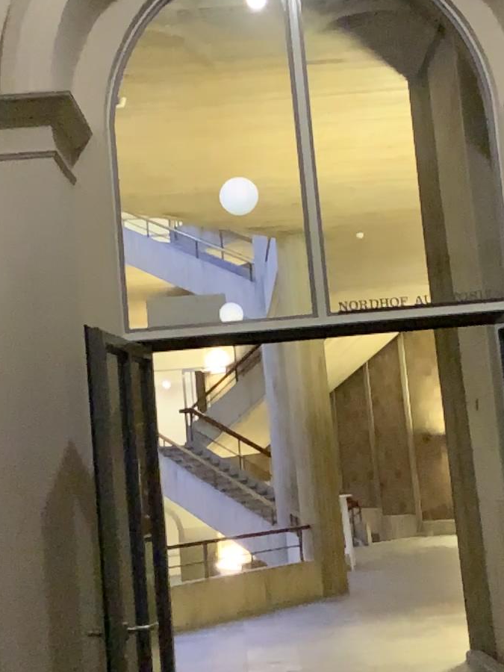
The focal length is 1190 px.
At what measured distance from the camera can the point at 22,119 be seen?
15.8ft

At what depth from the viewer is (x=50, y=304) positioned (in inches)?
194

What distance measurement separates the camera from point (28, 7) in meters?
4.72

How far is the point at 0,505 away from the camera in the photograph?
449 centimetres

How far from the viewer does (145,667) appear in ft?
15.1

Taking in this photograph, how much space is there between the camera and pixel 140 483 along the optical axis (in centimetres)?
478

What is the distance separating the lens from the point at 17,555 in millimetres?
4500
